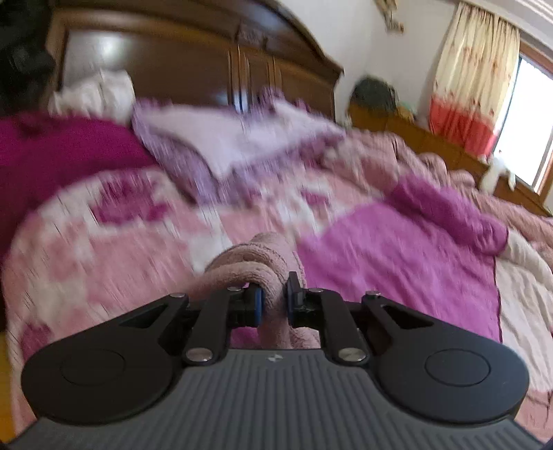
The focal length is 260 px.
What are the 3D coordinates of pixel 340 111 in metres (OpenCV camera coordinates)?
(0.581, -0.973, 2.186)

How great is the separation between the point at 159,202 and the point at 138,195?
0.033 m

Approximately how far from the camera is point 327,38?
148.1 cm

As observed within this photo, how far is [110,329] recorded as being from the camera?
0.062 meters

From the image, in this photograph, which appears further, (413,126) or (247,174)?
(413,126)

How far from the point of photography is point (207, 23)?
777 millimetres

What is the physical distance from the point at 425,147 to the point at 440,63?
38.45 inches

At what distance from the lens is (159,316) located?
0.075m

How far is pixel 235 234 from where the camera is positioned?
0.328 metres

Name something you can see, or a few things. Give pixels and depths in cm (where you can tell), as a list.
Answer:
- dark wooden headboard [194, 69]: 78.2 cm
- curtained window [518, 121]
- lilac pillow [221, 138]: 45.8 cm
- pink knit [255, 256]
- wooden cabinet [386, 117]: 210.1 cm

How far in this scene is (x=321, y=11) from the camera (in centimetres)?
126.1

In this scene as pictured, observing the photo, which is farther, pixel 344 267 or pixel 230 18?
pixel 230 18

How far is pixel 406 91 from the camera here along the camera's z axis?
2.220m

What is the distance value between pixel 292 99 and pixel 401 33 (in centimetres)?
202.3

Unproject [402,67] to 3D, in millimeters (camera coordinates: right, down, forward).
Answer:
(1328, -1587, 2172)

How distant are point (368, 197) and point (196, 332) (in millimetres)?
645

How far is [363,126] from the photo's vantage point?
223.1cm
